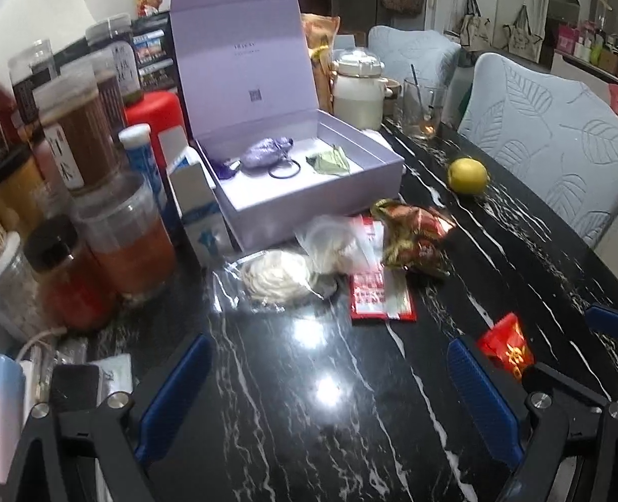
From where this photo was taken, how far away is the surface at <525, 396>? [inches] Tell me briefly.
The surface at <525, 396> is at a depth of 2.6in.
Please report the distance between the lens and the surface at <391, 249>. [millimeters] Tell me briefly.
The surface at <391, 249> appears at a camera distance of 276mm.
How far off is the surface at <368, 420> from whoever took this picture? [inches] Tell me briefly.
Along the camera's viewing axis, the surface at <368, 420> is 8.1in out.
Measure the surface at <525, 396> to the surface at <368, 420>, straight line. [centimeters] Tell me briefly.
The Euclidean distance from the surface at <525, 396> to the surface at <368, 420> measures 16.4cm.
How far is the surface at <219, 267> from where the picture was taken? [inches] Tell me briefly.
From where the picture was taken, the surface at <219, 267> is about 12.7in away.
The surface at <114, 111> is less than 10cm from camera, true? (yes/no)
No
